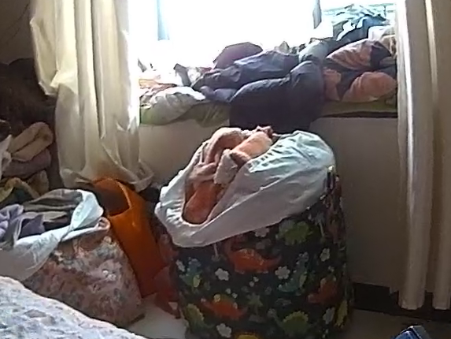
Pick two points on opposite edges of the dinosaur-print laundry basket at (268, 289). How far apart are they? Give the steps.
True span ≈ 49.9 cm
Edge pixels: (175, 285), (346, 264)
Span in pixels = √((346 - 175)² + (285 - 264)²) = 172 px
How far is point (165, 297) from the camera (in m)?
1.737
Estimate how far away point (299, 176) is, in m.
1.200
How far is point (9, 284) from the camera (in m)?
0.649
